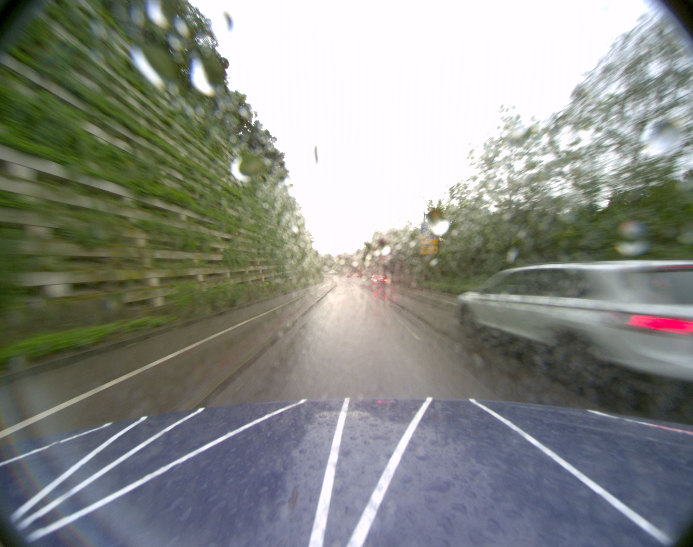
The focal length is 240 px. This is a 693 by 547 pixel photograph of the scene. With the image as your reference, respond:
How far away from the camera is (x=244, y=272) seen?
1407cm

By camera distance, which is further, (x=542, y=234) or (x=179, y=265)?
(x=542, y=234)

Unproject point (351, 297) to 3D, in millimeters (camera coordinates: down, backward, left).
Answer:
(1441, -16386, -276)

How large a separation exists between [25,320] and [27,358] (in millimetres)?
1226

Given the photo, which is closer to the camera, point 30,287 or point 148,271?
point 30,287

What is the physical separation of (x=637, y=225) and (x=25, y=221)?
15275 mm

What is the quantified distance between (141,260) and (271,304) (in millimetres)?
6062

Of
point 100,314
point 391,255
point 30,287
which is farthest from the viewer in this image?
point 391,255

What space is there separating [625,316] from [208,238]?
12057 mm

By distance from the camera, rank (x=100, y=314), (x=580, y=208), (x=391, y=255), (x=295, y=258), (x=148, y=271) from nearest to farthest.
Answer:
(x=100, y=314) → (x=148, y=271) → (x=580, y=208) → (x=295, y=258) → (x=391, y=255)

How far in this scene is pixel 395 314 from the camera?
957cm

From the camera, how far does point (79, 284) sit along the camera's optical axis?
5.25 metres

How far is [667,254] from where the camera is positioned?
21.5 feet

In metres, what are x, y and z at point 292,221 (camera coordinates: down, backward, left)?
(-8.09, -36.28, 8.33)

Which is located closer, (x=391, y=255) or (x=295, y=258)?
(x=295, y=258)

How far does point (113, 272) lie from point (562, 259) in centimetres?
1446

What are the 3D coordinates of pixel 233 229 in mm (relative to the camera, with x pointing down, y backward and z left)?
(-2565, -13476, 6339)

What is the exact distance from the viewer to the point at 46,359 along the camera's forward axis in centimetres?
380

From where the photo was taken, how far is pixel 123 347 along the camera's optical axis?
15.7 ft

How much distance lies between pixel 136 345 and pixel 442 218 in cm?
2356

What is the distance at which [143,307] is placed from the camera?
714cm

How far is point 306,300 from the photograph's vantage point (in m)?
14.8

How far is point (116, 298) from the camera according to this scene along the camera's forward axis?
6.04 metres
